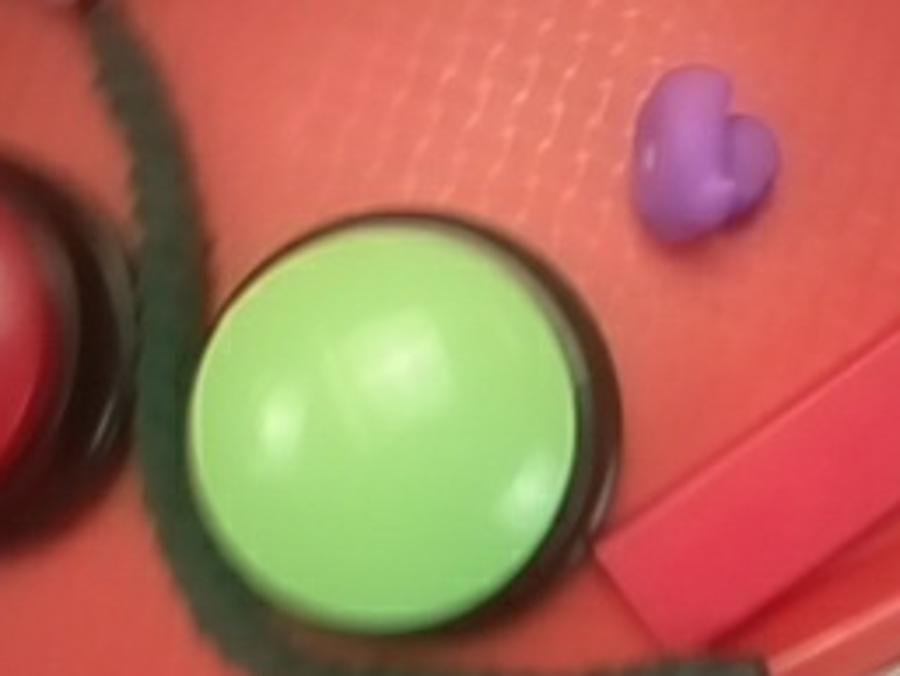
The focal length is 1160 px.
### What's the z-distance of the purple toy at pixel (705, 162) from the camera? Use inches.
8.6 in

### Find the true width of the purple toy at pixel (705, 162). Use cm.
2.8 cm

